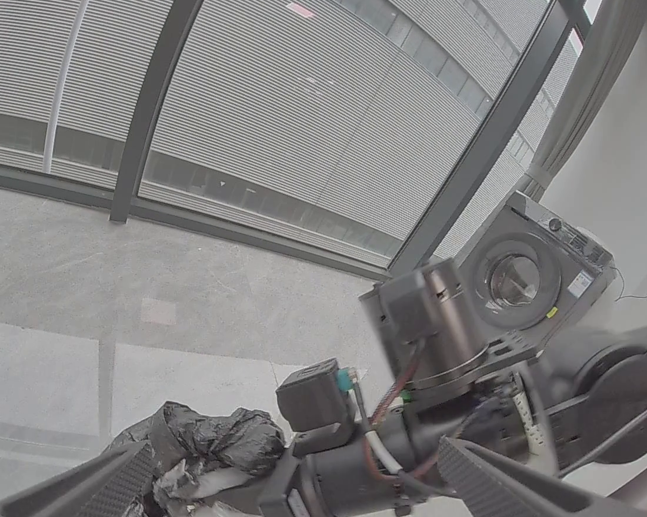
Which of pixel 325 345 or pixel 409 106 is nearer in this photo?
pixel 325 345

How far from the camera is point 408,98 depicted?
4.276 ft

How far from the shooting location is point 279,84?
3.554 feet

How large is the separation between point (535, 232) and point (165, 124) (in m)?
1.630

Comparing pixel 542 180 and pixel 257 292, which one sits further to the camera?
pixel 542 180

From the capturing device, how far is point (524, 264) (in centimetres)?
138.1

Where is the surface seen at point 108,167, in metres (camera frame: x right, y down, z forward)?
(-0.797, -0.367, 0.973)

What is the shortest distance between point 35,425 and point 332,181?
135.1 centimetres

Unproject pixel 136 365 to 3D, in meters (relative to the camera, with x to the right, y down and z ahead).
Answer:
(-0.414, 0.231, 0.574)

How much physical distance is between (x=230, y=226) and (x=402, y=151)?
0.884m

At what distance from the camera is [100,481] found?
5.2cm

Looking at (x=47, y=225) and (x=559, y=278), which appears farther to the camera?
(x=559, y=278)

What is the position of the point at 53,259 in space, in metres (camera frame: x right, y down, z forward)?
(-0.759, -0.018, 0.673)

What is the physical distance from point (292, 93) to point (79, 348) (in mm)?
1108

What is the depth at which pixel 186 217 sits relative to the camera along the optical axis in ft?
3.823

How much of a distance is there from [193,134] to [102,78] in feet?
1.275

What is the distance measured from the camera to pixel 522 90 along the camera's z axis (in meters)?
1.338

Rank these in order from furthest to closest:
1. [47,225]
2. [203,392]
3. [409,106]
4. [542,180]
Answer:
[542,180], [409,106], [47,225], [203,392]

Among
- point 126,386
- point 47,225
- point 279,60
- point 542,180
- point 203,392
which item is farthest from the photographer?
point 542,180

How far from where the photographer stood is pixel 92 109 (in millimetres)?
837

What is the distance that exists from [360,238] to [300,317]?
72.9cm

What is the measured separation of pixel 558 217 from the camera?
1209 mm

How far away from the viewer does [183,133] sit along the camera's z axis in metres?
1.052
